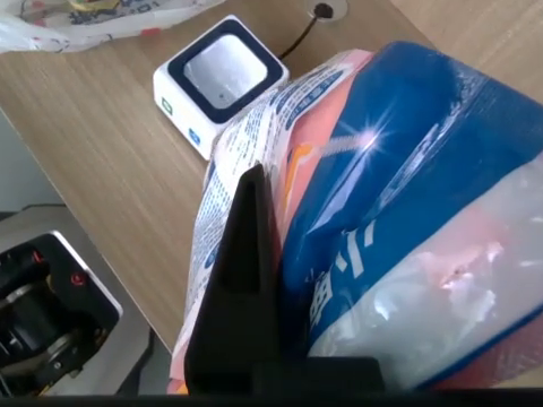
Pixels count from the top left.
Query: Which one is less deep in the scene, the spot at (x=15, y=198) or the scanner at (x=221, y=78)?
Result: scanner at (x=221, y=78)
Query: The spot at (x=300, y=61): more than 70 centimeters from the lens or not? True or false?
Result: False
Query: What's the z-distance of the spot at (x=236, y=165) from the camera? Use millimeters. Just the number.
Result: 128
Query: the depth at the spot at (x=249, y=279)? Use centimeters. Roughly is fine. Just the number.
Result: 8
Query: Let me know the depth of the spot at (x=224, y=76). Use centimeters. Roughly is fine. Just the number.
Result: 37
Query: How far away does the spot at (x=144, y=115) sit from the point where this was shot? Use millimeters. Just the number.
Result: 407
